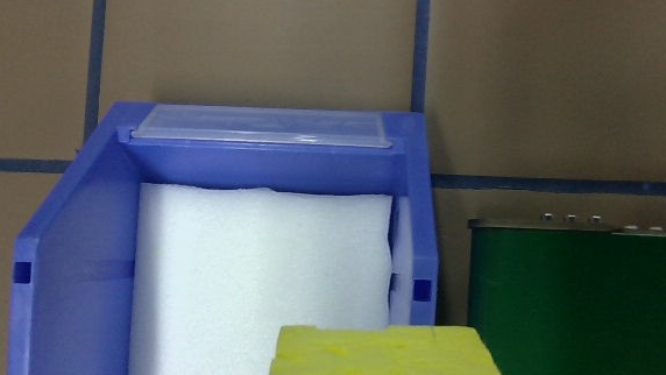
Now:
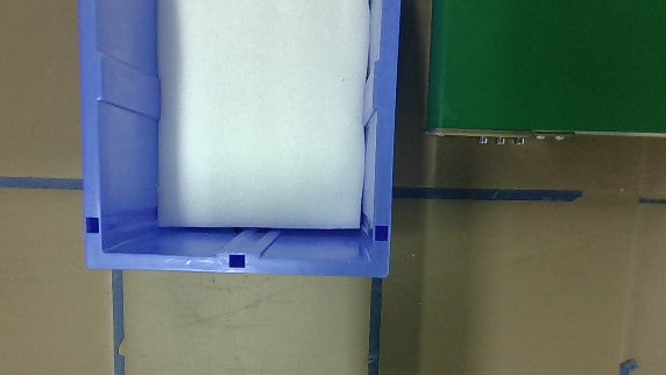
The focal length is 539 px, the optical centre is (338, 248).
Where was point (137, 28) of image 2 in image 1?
[99, 348]
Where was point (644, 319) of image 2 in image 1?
out of view
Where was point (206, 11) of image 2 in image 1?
[190, 307]
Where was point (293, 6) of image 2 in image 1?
[296, 303]
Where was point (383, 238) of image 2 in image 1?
out of view
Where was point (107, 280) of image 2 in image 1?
out of view
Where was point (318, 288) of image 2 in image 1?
out of view
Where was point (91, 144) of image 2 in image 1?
out of view
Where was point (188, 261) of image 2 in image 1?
out of view
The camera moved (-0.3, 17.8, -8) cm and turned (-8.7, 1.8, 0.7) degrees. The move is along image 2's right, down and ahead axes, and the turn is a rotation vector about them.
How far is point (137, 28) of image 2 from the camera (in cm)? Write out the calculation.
In image 1: (99, 348)
Lens distortion: small
Corrected for the turn = (99, 348) rotated by (8.7, -1.8, -0.7) degrees = (83, 269)
Parallax in y = 269 − 28 = 241 px
Pixels from centre = 269 − 248 = 21 px
Depth = (focal length × move down − pixels from centre × move ahead) / parallax = (539 × 17.8 − 21 × (-8)) / 241 = (9594.2 − (-168)) / 241 = 9762.2 / 241 = 40.5 cm
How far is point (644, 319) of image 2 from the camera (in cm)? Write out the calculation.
In image 1: out of view, so can't triangulate
Estimated depth ≈ 50.7 cm
